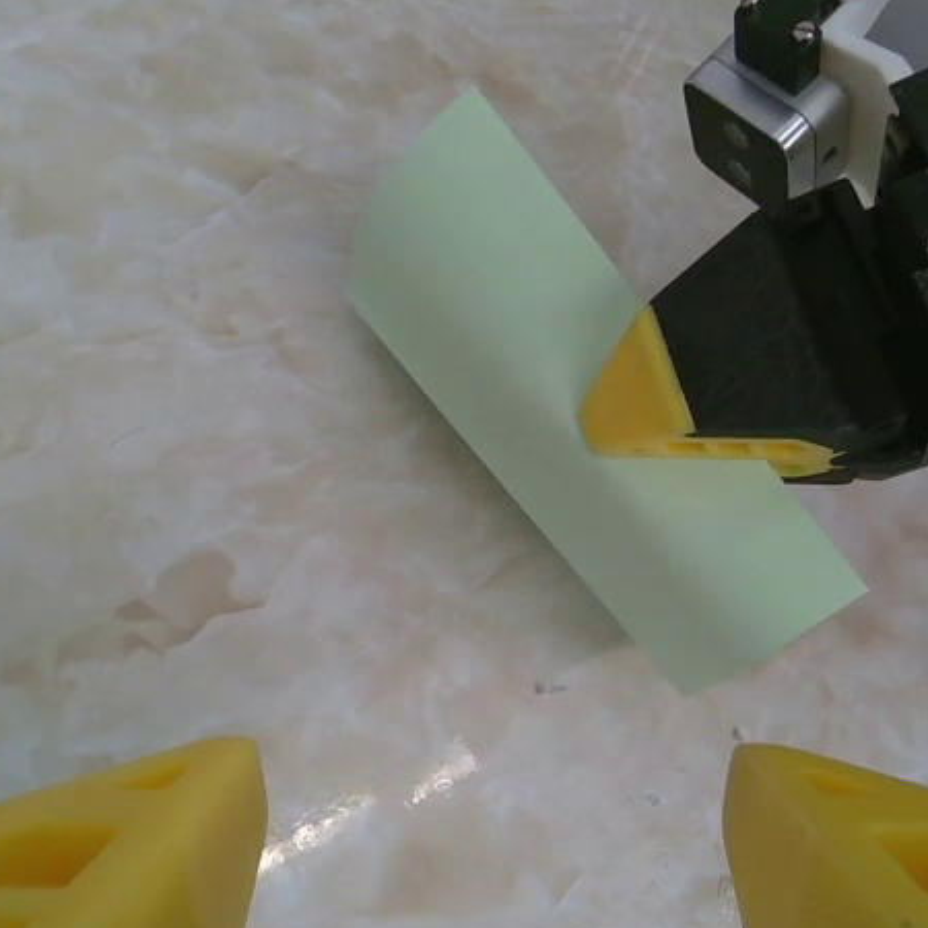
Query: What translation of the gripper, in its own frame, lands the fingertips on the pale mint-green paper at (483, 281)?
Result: Left by 0.4 centimeters, up by 2.3 centimeters, forward by 15.8 centimeters
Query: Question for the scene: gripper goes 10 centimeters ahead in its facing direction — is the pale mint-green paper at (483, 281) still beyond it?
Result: Yes
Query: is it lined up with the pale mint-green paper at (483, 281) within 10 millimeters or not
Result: No
